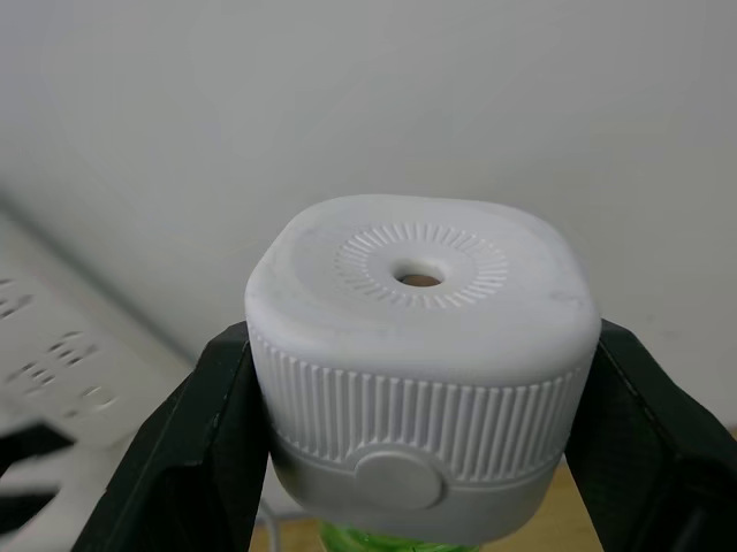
Please identify which of the mosquito repellent heater at <420, 363> and point <318, 257> is nearest the camera.
mosquito repellent heater at <420, 363>
Distance from the mosquito repellent heater at <420, 363> to point <370, 340>? Report lengths in mm.
7
Estimate the distance between the camera and point <370, 340>. Report lengths in mm.
60
